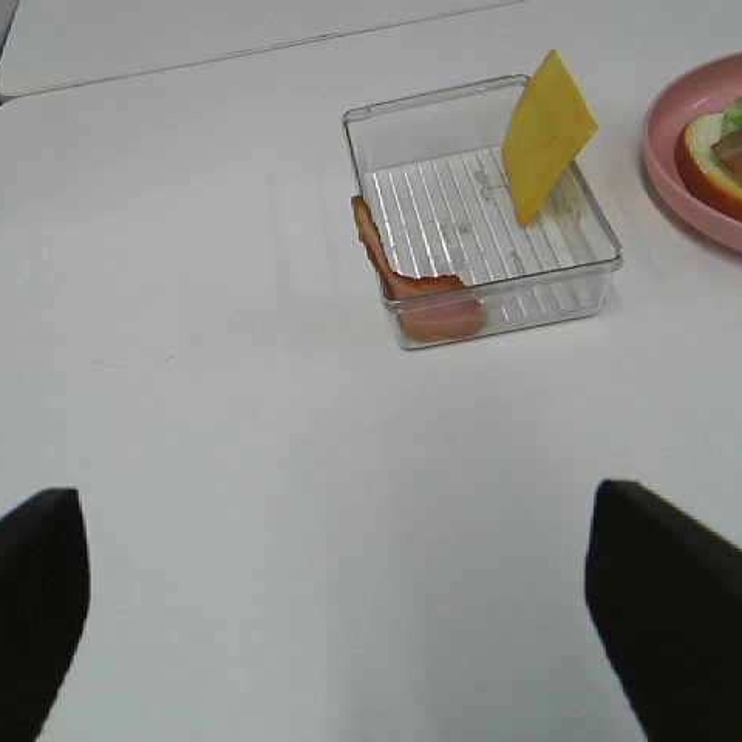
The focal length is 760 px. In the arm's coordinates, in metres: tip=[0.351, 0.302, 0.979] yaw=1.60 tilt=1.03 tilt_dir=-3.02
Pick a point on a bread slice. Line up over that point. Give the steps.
Bread slice: at (707, 178)
Going straight down, the gripper lands: below the image
Error right in the image ~ 0.203 m
Error up in the image ~ 0.321 m
Image right, in the arm's axes = (cos(yaw), sin(yaw)) = (cos(1.60), sin(1.60)) = (-0.029, 1.000)
Image up, in the arm's axes = (-sin(yaw), cos(yaw)) = (-1.000, -0.029)
Move = error right * image right + error up * image up = 0.203 * (-0.029, 1.000) + 0.321 * (-1.000, -0.029) = (-0.327, 0.194) m
Target = tip + move = (0.351, 0.302) + (-0.327, 0.194) = (0.024, 0.496) m
Length of the move = sqrt((-0.327)**2 + 0.194**2) = 0.380 m
Already lined up (within 0.02 m)? 0.380 >= 0.02, so no
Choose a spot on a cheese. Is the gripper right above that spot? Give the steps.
Cheese: at (552, 124)
Going straight down, the gripper lands: below the image
Error right in the image ~ 0.113 m
Error up in the image ~ 0.354 m
Image right, in the arm's axes = (cos(yaw), sin(yaw)) = (cos(1.60), sin(1.60)) = (-0.029, 1.000)
Image up, in the arm's axes = (-sin(yaw), cos(yaw)) = (-1.000, -0.029)
Move = error right * image right + error up * image up = 0.113 * (-0.029, 1.000) + 0.354 * (-1.000, -0.029) = (-0.357, 0.103) m
Target = tip + move = (0.351, 0.302) + (-0.357, 0.103) = (-0.006, 0.405) m
Length of the move = sqrt((-0.357)**2 + 0.103**2) = 0.372 m
Lined up (within 0.02 m)? 0.372 >= 0.02, so no
